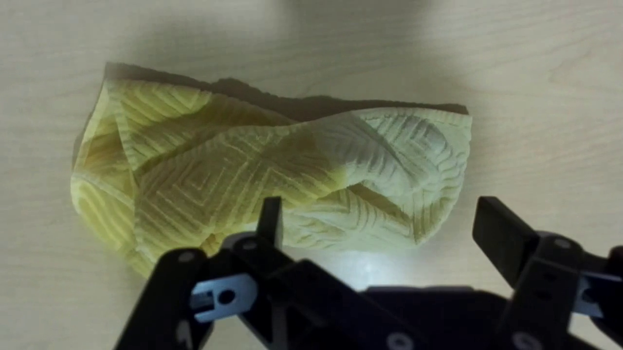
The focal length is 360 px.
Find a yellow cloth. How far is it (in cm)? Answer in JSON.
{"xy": [189, 153], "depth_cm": 29.2}
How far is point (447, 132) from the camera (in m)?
0.329
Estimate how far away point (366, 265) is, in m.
0.377
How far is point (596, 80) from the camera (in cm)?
33.5
